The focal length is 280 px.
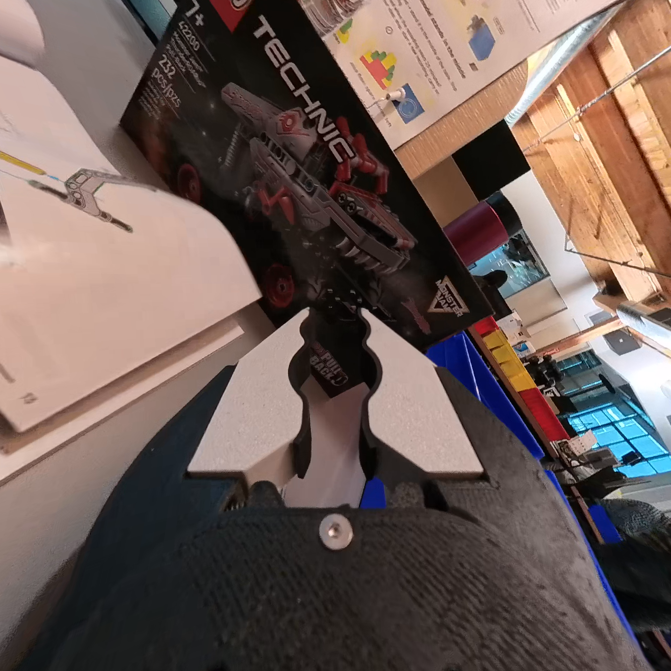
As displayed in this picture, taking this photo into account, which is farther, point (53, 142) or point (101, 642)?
point (53, 142)

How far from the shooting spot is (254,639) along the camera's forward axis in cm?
3.9

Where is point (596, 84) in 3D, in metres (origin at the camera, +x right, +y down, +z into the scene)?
(3.385, -3.258, 3.657)

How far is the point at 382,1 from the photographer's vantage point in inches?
10.39

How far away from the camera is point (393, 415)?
7.6 centimetres

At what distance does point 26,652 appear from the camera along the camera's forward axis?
74 millimetres

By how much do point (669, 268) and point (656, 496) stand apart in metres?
3.75

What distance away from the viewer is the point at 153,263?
0.438 ft

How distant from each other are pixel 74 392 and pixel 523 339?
224.9cm

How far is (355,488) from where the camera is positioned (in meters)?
0.21

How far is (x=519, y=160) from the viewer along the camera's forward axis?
3.856 ft

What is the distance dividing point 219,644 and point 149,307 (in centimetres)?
12.8

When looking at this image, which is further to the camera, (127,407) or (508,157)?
(508,157)

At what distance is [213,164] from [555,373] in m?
2.46

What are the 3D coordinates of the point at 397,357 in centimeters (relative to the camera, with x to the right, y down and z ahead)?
(2.1, 0.8, 9.7)

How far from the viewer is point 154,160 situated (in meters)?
0.21

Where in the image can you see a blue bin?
(472,381)

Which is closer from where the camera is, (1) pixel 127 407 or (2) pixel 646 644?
(1) pixel 127 407

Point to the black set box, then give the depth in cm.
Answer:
[290,145], 17.6 cm
